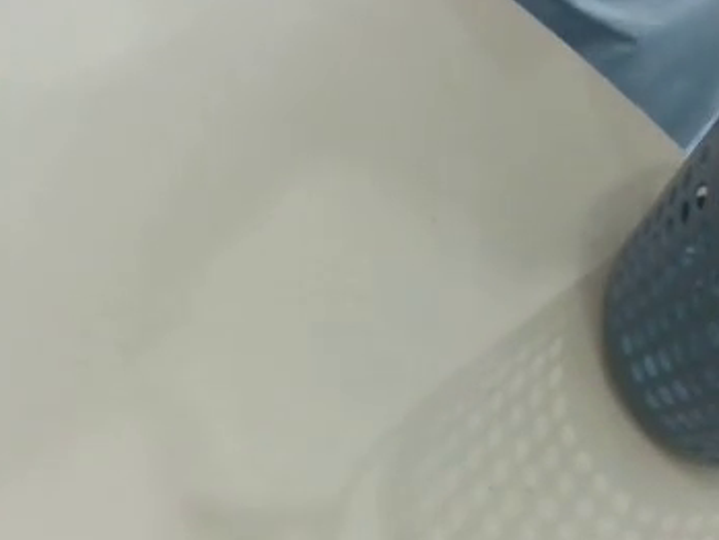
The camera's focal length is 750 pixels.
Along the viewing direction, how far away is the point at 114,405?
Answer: 17.2 in
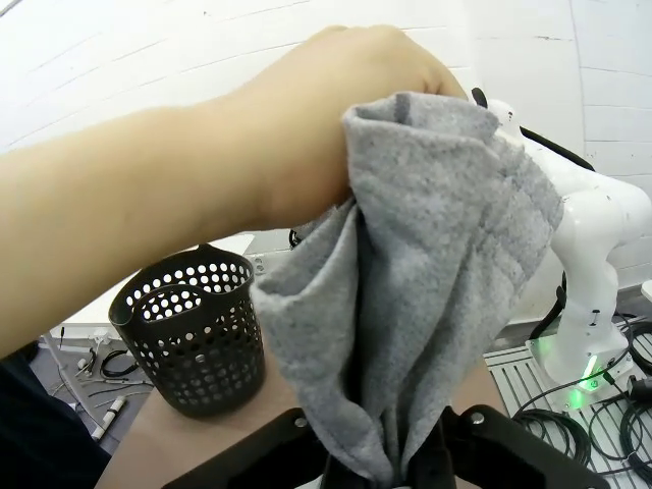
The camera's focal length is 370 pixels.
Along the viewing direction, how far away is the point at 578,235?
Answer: 18.0 in
